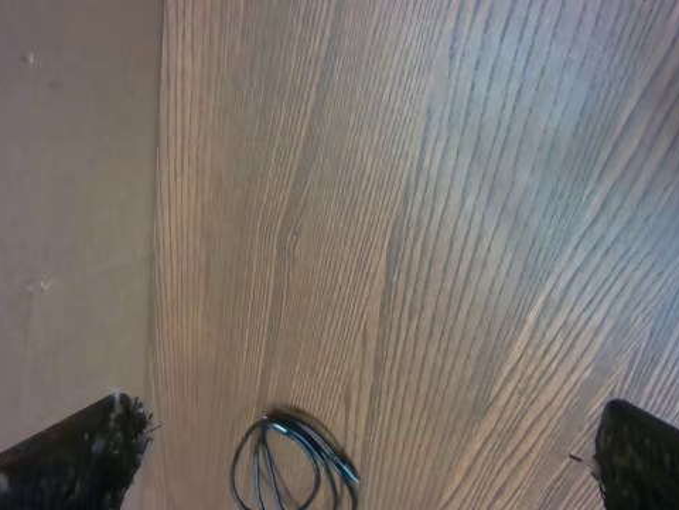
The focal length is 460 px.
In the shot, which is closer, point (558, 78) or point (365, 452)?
point (558, 78)

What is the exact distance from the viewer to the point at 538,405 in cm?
34.7

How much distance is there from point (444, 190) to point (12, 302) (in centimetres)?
37.2

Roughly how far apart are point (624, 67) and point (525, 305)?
16.7cm

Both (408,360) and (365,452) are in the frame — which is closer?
(408,360)

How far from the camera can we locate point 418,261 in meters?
0.361

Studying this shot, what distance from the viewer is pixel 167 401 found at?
0.589 m

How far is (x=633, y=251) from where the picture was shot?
28.2cm

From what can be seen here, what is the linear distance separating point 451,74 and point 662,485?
0.285 meters

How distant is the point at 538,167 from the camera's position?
0.971 feet

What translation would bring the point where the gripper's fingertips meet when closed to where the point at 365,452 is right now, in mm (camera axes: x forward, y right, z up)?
(356, 19, -160)

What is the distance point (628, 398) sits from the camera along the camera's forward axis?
311 mm

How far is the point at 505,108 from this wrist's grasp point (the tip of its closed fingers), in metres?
0.261

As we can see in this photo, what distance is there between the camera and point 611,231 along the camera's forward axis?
0.935 ft

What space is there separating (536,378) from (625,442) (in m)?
0.283

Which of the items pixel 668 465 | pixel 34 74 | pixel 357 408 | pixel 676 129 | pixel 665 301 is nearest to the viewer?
pixel 668 465

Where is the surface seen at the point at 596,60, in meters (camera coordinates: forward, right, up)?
(0.262, 0.154, 0.117)

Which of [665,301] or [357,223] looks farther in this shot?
[357,223]

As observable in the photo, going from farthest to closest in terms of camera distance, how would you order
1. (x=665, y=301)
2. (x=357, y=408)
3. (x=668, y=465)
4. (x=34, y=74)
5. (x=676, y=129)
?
(x=357, y=408) > (x=34, y=74) > (x=665, y=301) > (x=676, y=129) > (x=668, y=465)

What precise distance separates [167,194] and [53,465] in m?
0.434

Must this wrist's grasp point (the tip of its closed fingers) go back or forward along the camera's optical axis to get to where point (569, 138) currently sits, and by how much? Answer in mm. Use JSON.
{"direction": "forward", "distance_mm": 187}

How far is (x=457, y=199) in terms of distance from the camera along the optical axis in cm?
33.0

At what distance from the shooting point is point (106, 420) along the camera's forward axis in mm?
85

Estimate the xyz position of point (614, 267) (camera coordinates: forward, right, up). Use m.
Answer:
(0.290, 0.183, -0.008)

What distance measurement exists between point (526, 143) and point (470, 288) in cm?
11.4

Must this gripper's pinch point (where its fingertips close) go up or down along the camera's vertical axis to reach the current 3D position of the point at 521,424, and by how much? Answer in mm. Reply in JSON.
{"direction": "down", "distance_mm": 102}

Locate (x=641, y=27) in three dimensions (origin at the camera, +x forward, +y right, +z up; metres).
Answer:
(0.246, 0.172, 0.130)
